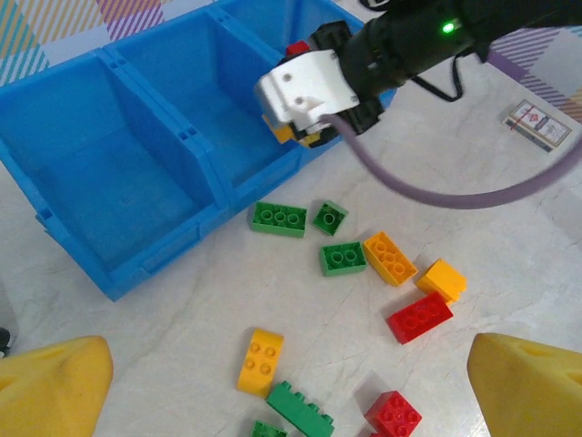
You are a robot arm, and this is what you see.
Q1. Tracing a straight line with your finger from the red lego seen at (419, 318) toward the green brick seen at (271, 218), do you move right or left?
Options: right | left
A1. left

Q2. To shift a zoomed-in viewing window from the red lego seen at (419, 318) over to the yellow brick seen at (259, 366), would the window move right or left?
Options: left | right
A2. left

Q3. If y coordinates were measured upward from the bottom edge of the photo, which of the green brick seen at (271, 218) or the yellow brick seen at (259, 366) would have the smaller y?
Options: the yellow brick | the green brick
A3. the yellow brick

